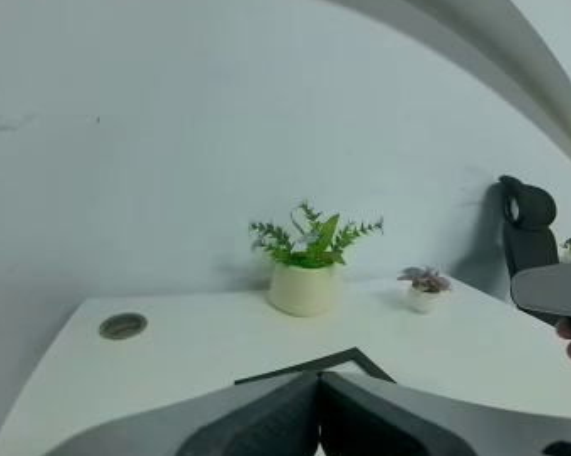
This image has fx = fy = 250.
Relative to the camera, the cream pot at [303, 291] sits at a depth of 0.378 metres.
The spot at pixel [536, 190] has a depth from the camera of 0.619 metres.
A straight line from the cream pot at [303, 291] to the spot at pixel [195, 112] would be 0.331 metres long.
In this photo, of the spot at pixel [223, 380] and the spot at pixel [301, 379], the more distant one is the spot at pixel [223, 380].
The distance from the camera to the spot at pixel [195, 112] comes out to 0.389 metres.
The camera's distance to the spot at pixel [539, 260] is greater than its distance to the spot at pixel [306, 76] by 0.127 metres.
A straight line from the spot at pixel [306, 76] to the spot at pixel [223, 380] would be 0.487 metres long.
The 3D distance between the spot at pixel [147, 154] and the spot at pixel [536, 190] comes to 1.074 metres.
